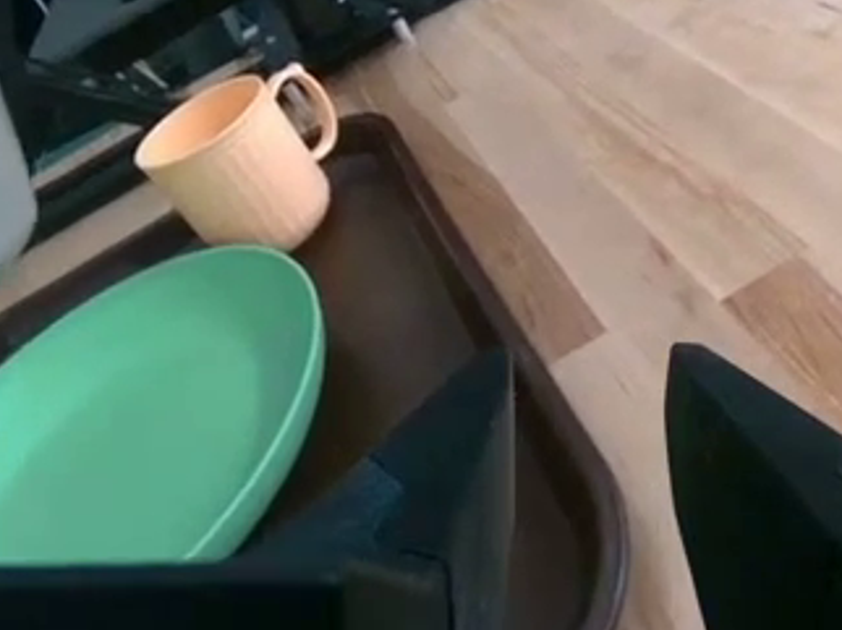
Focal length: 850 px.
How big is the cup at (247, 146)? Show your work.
Real size: about 11.3 cm
Edges: (201, 92), (315, 225)
Apparent size = sqrt((315 - 201)^2 + (225 - 92)^2) = 175 px
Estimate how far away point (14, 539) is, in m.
0.415
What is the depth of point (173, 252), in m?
0.584
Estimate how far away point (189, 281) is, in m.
0.480
